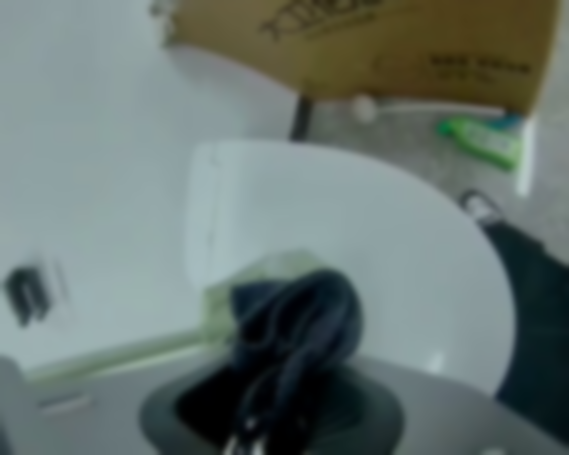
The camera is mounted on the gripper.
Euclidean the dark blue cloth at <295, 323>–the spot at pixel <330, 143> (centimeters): 80.8
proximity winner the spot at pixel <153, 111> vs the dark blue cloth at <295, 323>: dark blue cloth at <295, 323>
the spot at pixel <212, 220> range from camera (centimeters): 41.2
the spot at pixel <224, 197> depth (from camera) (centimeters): 37.1
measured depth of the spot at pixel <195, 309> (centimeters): 78.0
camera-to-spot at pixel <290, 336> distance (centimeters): 7.8
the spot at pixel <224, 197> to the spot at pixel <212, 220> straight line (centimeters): 7.2
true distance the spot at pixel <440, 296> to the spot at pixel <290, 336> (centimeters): 13.1
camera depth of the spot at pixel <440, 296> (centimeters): 12.3
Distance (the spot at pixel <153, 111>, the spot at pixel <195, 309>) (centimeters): 80.8
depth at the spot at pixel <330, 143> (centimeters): 76.2
